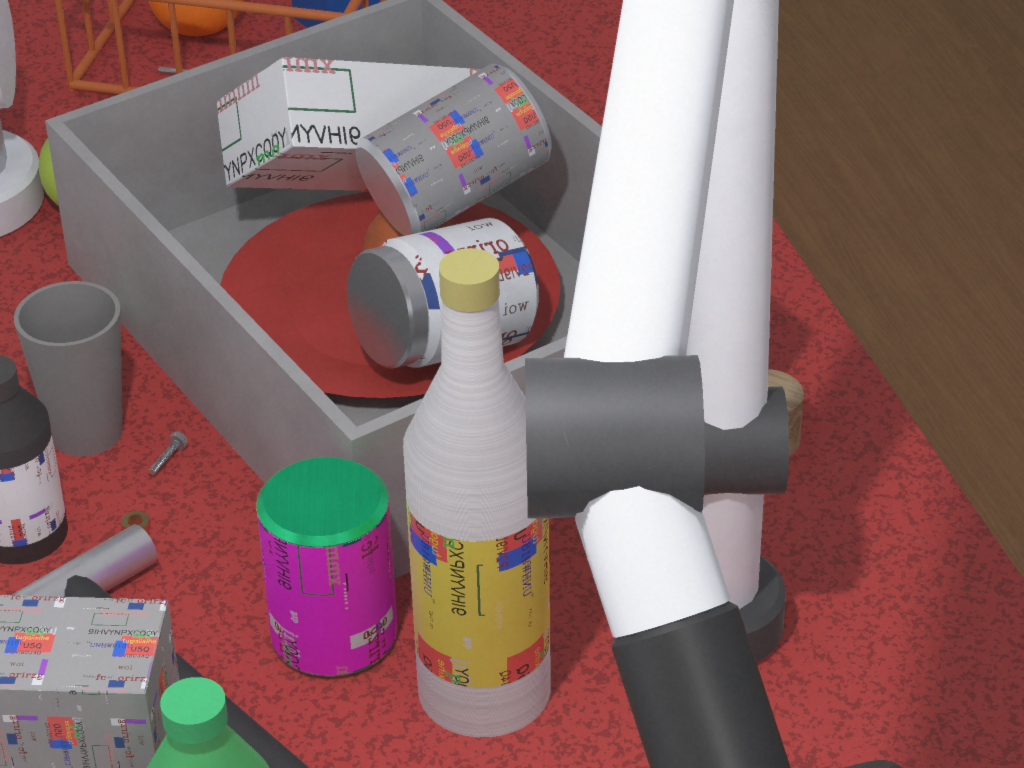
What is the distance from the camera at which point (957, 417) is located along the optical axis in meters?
2.719

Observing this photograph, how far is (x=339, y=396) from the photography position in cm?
165.1

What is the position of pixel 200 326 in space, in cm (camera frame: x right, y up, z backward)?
(-19.5, 3.6, -158.4)

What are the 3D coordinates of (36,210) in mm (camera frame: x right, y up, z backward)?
(-340, 124, -1814)

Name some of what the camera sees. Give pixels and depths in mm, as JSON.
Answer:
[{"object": "bolt", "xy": [174, 445], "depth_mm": 1609}, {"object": "jar", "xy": [411, 291], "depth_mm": 1577}]

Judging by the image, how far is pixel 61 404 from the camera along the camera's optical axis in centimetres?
158.1

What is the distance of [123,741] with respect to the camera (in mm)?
1241

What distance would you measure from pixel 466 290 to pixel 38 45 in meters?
0.854

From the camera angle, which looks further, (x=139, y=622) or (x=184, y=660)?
(x=184, y=660)

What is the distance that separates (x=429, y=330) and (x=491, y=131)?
13.9cm

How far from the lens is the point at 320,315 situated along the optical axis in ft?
5.613

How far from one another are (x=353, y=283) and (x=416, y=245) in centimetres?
5.4

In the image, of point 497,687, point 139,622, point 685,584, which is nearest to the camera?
point 685,584

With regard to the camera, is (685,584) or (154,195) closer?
(685,584)

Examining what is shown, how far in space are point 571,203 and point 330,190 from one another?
197 mm

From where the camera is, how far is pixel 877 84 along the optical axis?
322.7cm

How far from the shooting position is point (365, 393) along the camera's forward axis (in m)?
1.625

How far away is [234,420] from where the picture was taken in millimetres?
1595
